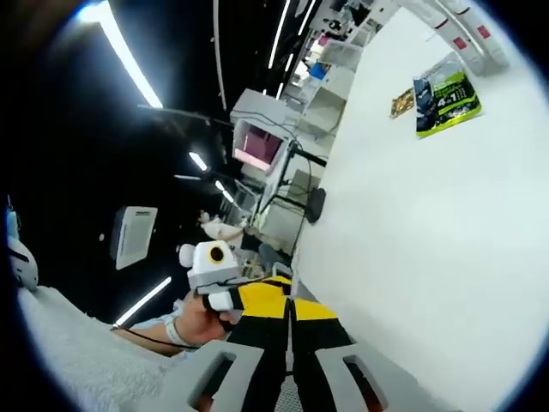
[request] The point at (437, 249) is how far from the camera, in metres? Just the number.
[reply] 0.125
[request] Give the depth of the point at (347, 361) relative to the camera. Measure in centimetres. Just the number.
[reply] 4.9
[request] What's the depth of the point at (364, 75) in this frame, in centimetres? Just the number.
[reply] 49.1
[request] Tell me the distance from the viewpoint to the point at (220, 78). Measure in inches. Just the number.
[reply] 107.6
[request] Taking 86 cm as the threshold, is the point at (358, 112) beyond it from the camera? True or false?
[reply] False
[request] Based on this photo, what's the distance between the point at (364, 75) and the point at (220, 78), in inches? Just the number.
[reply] 140.6
